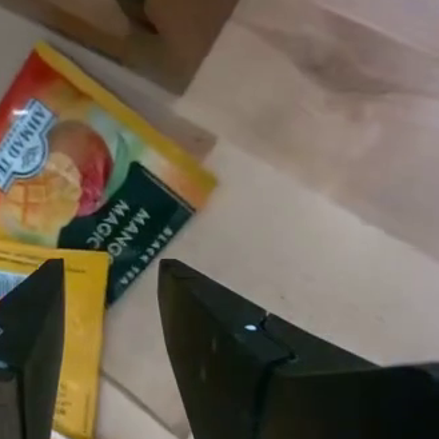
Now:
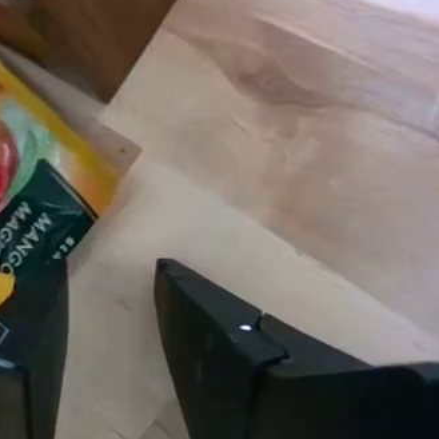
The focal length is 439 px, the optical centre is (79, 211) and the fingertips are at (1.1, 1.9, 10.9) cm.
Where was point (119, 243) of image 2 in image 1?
[214, 231]
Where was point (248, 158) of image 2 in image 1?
[319, 142]
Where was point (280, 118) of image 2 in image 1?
[348, 104]
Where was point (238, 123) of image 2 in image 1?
[307, 110]
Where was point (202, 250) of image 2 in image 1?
[289, 234]
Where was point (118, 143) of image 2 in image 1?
[193, 133]
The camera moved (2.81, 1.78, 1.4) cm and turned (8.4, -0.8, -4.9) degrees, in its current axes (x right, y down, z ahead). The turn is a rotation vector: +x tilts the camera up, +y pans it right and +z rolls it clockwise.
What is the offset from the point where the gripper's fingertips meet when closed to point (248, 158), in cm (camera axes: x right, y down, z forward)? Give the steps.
Match in image 1: (319, 142)
Lens distortion: small
Corrected for the turn = (319, 142) rotated by (-8.4, 0.8, 4.9) degrees = (327, 227)
Shift in x = 327 - 248 = 79 px
Pixels from centre = 327 - 79 = 248 px
Depth = (focal length * move right - pixels from centre * move ahead) / shift = (439 * 2.81 - 248 * 1.4) / 79 = (1233.59 - 347.2) / 79 = 886.39 / 79 = 11.2 cm
Right of the camera = (x - centre x) * depth / focal length = (248 - 79) * 11.2 / 439 = 4.3 cm
Down from the camera = (y - centre y) * depth / focal length = (158 - 211) * 11.2 / 439 = -1.4 cm
Offset = (right, down, depth) - fingertips = (4.3, -1.4, 11.2) - (1.1, 1.9, 10.9) = (3.2, -3.3, 0.3) cm
Would closing now pinch that exact spot? no
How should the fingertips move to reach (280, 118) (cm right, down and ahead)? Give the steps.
Match in image 1: (348, 104)
Lens distortion: small
Corrected for the turn = (348, 104) rotated by (-8.4, 0.8, 4.9) degrees = (356, 193)
Shift in x = 356 - 280 = 76 px
Pixels from centre = 356 - 79 = 277 px
Depth = (focal length * move right - pixels from centre * move ahead) / shift = (439 * 2.81 - 277 * 1.4) / 76 = (1233.59 - 387.8) / 76 = 845.79 / 76 = 11.1 cm
Right of the camera = (x - centre x) * depth / focal length = (280 - 79) * 11.1 / 439 = 5.1 cm
Down from the camera = (y - centre y) * depth / focal length = (118 - 211) * 11.1 / 439 = -2.4 cm
Offset = (right, down, depth) - fingertips = (5.1, -2.4, 11.1) - (1.1, 1.9, 10.9) = (4.0, -4.3, 0.2) cm
Would closing now pinch that exact spot? no
